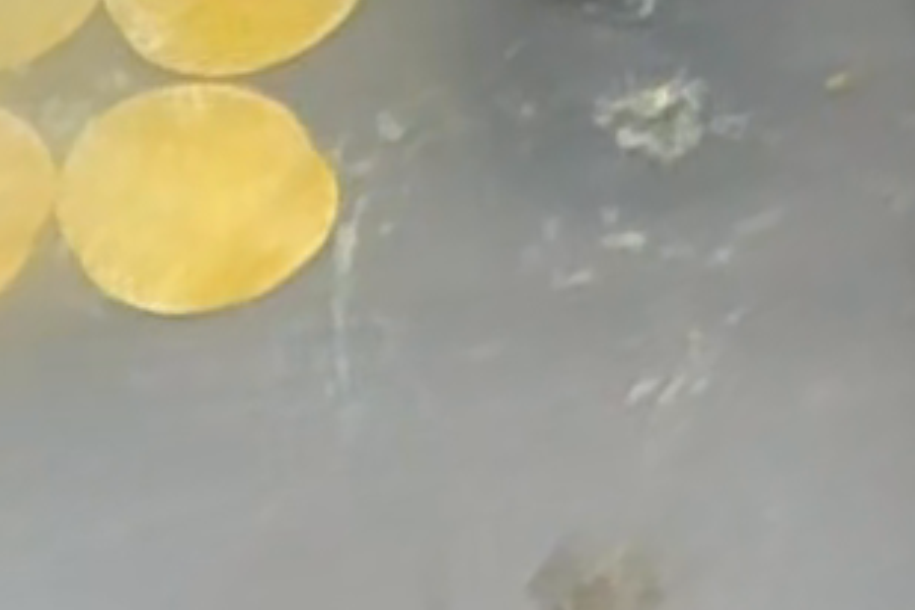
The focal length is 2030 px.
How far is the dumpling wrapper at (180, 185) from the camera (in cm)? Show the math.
Edge pixels: (55, 203), (341, 201)
Physical size ≈ 8.7 cm
Apparent size = √((341 − 55)² + (203 − 201)²) = 286 px
Distance from the camera = focal length × physical size / apparent size = 2030 × 8.7 / 286 = 61.8 cm
